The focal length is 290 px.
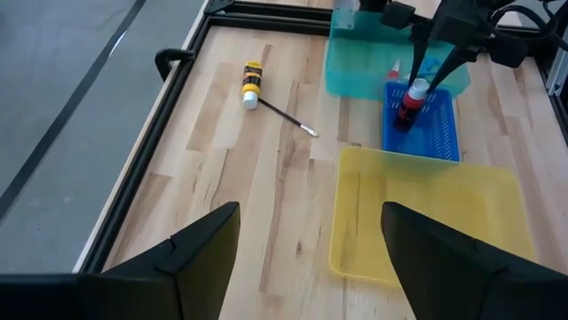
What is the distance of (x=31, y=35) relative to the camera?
2.023 meters

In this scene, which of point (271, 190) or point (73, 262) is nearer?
point (271, 190)

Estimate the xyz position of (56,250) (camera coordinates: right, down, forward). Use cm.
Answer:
(-104.9, 39.8, 129.5)

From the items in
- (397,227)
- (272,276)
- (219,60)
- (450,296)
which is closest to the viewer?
(450,296)

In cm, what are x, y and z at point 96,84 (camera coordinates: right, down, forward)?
(-119.7, -49.5, 179.1)

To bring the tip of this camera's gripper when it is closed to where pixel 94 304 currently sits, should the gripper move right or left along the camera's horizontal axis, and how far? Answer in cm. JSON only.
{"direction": "left", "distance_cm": 3.5}

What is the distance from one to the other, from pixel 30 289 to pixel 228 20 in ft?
2.380

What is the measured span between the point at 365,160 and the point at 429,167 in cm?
9.7

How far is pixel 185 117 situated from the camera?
0.544 m

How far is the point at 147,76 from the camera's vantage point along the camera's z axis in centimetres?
181.2

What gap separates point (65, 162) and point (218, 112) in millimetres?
1432

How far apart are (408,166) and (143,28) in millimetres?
2234

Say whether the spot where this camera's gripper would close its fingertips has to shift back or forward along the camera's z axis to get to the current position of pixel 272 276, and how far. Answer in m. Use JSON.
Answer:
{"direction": "forward", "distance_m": 0.297}

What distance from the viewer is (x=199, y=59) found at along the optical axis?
620 mm

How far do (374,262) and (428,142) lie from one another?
0.787 feet

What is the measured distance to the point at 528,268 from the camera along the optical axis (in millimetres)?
60

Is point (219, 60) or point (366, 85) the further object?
point (219, 60)

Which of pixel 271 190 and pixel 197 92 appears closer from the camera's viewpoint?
pixel 271 190

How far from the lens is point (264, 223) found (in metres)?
0.445

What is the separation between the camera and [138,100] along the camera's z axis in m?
1.714

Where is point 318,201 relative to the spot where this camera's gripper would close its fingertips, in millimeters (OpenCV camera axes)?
(41, 42, 352)

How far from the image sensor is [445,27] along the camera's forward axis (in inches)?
13.45

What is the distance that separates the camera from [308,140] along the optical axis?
0.519 meters

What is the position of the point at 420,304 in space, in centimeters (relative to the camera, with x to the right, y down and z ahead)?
(3.8, 4.1, 8.2)

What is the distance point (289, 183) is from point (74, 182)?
4.811 feet

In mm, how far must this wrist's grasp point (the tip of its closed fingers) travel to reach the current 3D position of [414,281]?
41

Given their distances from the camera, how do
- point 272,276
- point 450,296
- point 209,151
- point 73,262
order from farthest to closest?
point 73,262 > point 209,151 > point 272,276 > point 450,296
